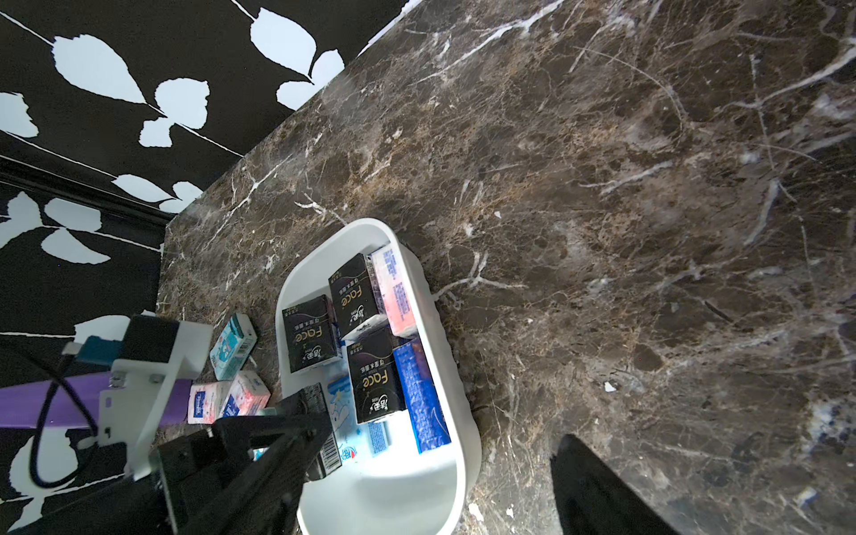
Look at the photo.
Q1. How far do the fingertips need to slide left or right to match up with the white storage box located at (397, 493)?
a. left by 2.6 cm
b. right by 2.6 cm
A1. a.

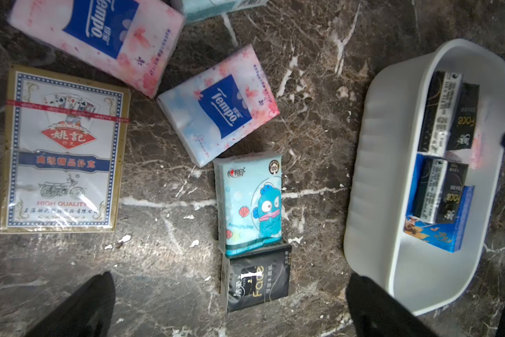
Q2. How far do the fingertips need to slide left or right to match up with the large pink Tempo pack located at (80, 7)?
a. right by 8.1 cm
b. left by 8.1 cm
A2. b.

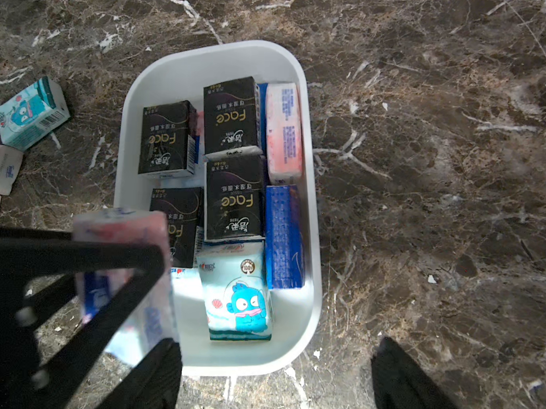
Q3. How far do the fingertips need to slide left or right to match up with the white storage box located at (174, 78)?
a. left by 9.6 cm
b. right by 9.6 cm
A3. a.

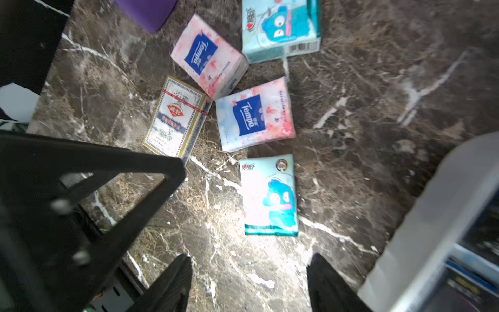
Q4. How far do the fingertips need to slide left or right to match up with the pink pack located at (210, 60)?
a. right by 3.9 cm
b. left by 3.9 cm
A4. b.

